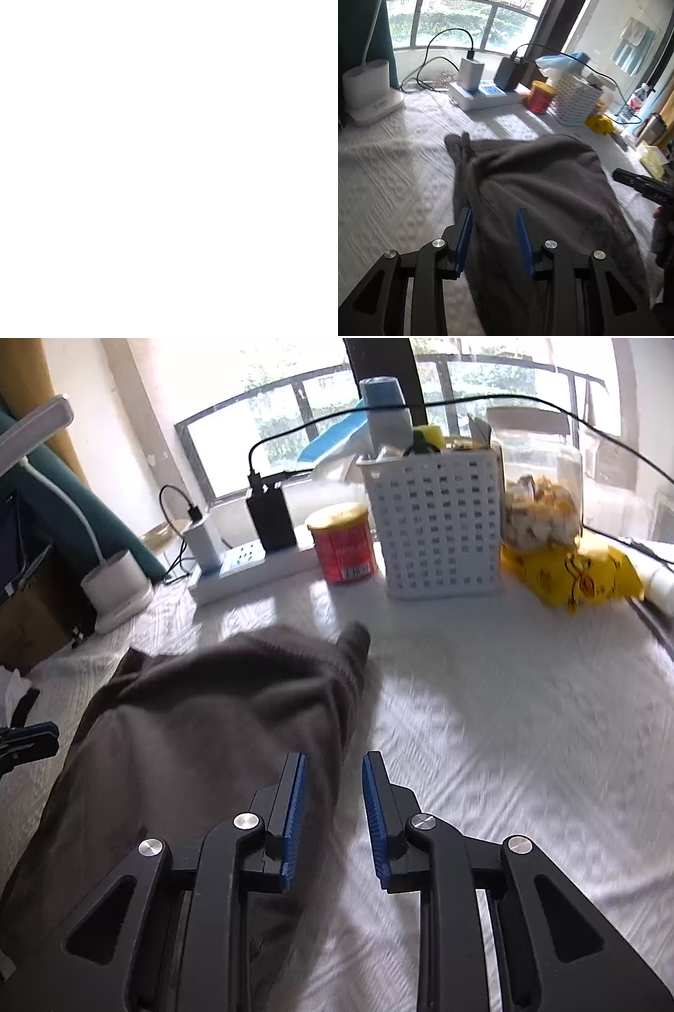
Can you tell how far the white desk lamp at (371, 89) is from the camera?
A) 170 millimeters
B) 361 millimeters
A) 170 millimeters

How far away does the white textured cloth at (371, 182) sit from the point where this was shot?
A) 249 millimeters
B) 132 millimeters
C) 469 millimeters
B) 132 millimeters

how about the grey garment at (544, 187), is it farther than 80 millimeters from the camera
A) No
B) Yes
B) Yes

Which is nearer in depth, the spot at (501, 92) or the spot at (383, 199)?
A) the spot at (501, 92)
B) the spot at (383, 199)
B) the spot at (383, 199)

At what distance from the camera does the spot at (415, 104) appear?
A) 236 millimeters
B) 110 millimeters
A) 236 millimeters

